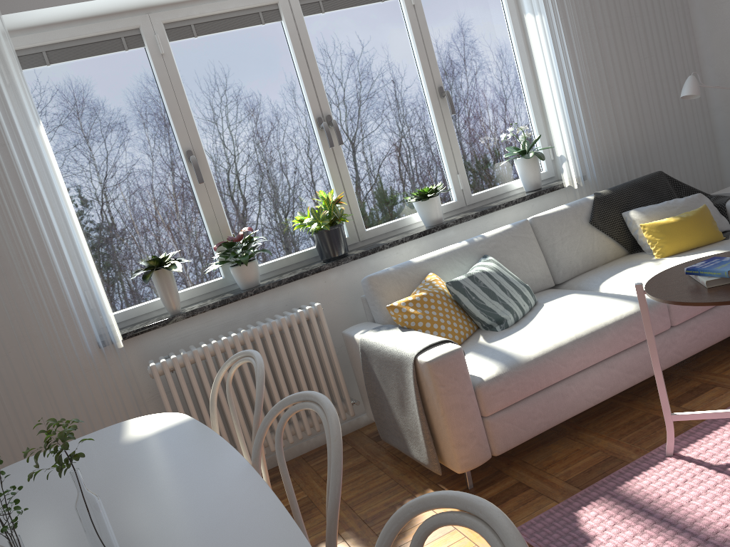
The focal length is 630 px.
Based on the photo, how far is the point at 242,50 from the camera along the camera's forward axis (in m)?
3.45

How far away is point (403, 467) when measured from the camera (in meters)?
2.92

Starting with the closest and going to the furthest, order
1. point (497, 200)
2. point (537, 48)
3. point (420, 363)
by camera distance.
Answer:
point (420, 363) < point (537, 48) < point (497, 200)

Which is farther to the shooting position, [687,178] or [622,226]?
[687,178]

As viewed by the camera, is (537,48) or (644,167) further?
(644,167)

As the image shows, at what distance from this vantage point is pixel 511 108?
13.5 feet

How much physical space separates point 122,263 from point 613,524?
255cm

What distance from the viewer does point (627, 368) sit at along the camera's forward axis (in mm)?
2762

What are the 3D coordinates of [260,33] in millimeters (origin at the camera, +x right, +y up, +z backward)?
(-575, 1385, -3478)

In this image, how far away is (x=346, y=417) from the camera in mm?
3267

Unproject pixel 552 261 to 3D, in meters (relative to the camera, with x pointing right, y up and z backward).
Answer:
(1.05, 0.13, -3.53)

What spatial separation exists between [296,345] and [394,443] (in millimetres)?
703

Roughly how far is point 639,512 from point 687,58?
338 centimetres

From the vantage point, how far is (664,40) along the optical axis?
415 centimetres

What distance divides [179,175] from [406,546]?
218 centimetres

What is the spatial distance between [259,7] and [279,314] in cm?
168

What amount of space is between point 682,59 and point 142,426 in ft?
13.4

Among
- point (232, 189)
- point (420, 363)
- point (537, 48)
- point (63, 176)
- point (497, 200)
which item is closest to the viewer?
point (420, 363)

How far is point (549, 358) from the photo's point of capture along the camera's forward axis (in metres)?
2.61

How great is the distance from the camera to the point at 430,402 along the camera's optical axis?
2497 mm

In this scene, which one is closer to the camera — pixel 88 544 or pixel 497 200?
pixel 88 544

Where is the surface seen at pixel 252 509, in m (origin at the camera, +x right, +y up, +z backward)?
(-0.22, -0.44, -1.23)

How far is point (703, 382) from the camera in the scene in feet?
9.48
